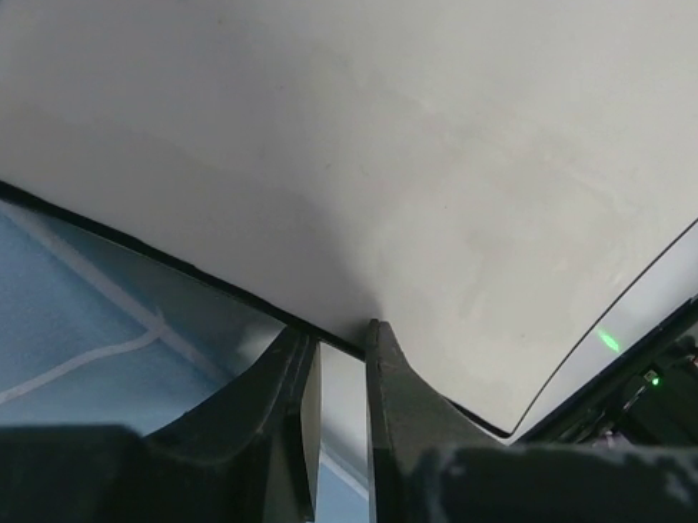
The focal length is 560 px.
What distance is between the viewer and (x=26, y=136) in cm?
8.8

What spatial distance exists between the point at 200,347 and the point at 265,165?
4.7 centimetres

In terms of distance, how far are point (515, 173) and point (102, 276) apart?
0.119 m

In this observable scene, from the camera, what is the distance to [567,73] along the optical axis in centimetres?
15.4

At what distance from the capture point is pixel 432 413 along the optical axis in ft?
0.274

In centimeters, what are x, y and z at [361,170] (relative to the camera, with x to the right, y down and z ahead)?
(0.3, -2.1, 13.2)

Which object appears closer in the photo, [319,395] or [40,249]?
[40,249]

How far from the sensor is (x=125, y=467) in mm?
35

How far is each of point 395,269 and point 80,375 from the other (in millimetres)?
85

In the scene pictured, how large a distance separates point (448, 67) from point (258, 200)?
54 mm

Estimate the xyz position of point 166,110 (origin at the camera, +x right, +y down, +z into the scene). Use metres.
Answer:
(-0.032, -0.026, 0.099)

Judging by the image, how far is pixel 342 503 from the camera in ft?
0.707

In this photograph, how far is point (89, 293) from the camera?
10.8cm

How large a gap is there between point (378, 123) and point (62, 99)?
0.065m

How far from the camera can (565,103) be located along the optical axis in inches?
6.35

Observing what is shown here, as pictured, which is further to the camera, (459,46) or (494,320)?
(494,320)

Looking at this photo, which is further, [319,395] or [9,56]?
[319,395]

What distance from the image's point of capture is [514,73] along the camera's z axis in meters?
0.144

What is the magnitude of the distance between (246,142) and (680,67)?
14.9 cm

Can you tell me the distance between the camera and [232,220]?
0.120 meters

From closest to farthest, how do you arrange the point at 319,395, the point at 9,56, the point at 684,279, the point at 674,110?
the point at 9,56 < the point at 319,395 < the point at 674,110 < the point at 684,279

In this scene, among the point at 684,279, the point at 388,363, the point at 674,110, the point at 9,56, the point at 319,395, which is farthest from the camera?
the point at 684,279

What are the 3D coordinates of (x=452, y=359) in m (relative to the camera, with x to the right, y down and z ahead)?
(0.038, 0.036, 0.204)
